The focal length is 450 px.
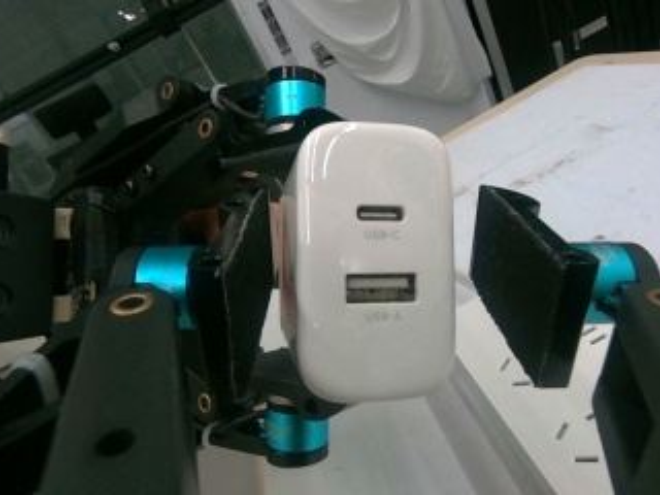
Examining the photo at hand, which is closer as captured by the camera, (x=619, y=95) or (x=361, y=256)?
(x=361, y=256)

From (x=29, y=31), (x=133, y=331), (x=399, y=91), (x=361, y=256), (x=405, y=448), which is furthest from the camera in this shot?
(x=29, y=31)

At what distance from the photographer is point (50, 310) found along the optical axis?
15.1 cm

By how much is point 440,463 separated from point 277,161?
171mm

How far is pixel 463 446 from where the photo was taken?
8.58 inches

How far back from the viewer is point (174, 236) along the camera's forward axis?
16.3 centimetres

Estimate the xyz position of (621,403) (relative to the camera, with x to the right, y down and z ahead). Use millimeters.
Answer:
(51, 27, 76)

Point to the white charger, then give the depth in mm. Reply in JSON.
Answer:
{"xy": [370, 256], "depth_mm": 92}

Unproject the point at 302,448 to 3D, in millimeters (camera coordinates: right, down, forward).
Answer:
(-7, 52, 116)

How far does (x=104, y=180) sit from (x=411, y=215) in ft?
0.372

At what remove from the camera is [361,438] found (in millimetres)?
252

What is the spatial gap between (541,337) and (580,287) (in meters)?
0.012

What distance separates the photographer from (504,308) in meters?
0.098

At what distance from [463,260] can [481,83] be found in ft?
5.525

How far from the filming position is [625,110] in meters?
0.417

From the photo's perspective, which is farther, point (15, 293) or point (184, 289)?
point (15, 293)

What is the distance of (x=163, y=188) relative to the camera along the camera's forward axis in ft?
0.474

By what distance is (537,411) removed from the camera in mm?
182
